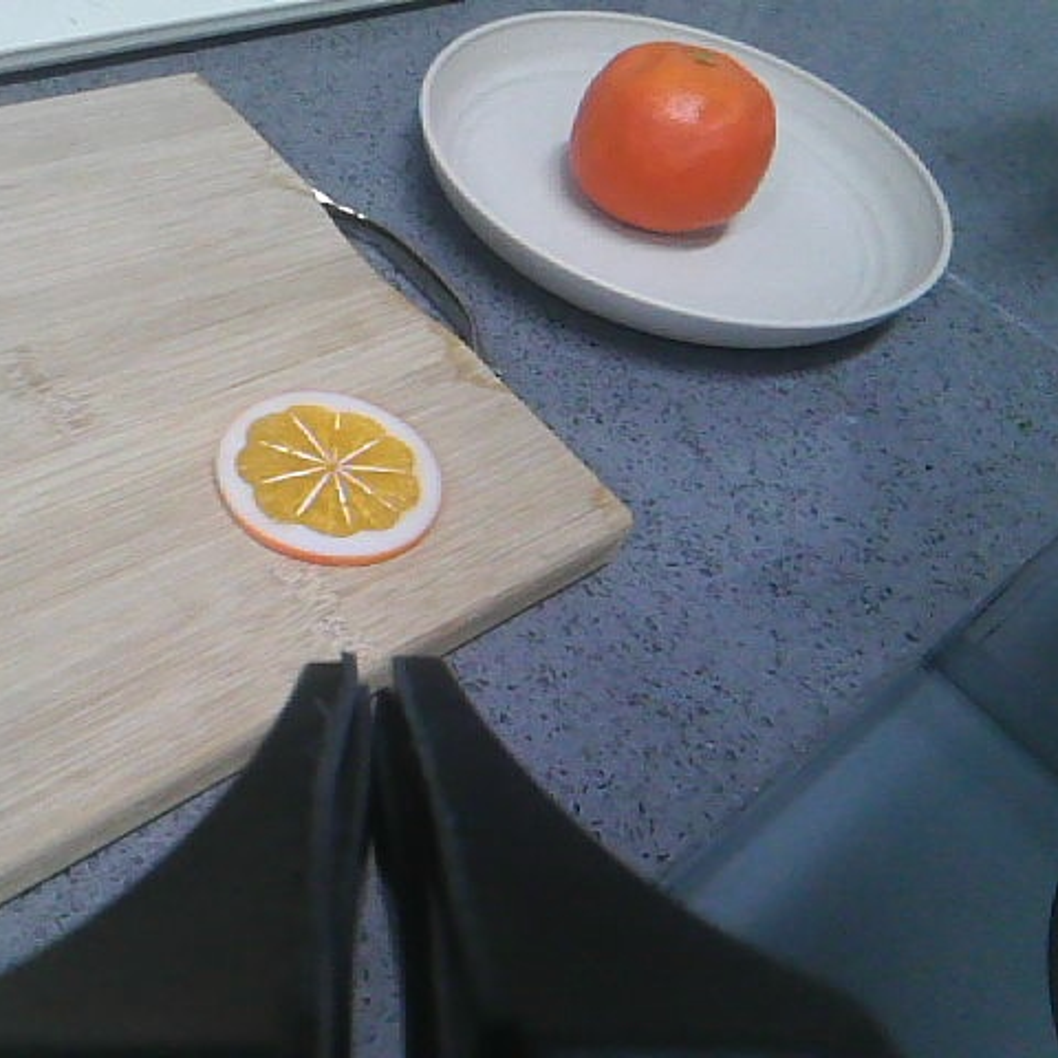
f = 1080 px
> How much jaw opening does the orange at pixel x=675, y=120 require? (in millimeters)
~68 mm.
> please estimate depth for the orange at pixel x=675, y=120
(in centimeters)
~36.8 cm.
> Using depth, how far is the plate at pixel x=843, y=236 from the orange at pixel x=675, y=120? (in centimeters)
~10.1 cm.
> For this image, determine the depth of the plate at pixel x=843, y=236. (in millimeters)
~423 mm.
